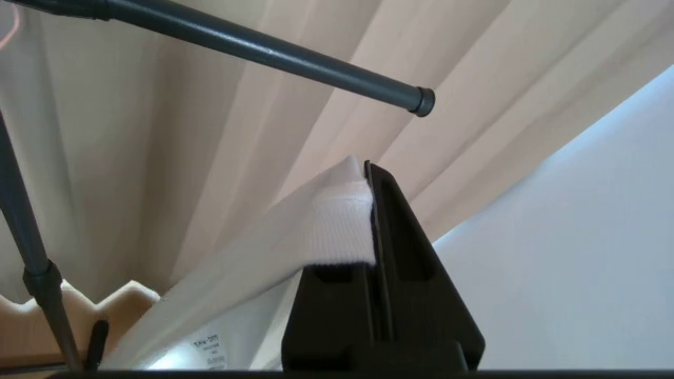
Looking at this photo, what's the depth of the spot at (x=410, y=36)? 530 mm
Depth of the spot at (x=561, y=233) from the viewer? 815 mm
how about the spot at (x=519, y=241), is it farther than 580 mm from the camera Yes
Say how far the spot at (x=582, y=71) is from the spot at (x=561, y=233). 375 mm
